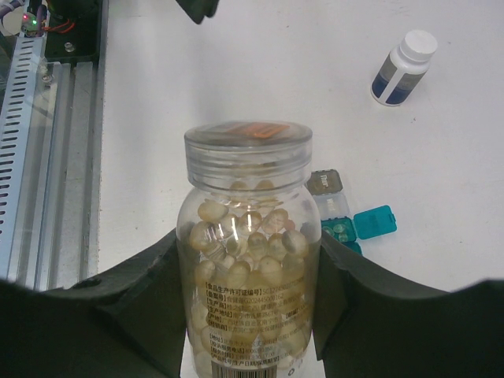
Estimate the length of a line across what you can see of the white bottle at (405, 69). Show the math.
Physical span ≈ 4.7 cm
Opposite edges: (388, 56), (419, 79)
Span in pixels = √((419 − 388)² + (79 − 56)²) = 39 px
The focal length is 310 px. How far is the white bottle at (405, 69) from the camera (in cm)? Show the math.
Distance = focal length × physical span / span in pixels = 310 × 4.7 / 39 = 37.4 cm
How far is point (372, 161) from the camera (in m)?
0.384
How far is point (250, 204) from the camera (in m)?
0.085
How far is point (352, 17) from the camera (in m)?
0.492
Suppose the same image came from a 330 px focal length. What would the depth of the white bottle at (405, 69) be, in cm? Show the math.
Distance = focal length × physical span / span in pixels = 330 × 4.7 / 39 = 39.8 cm
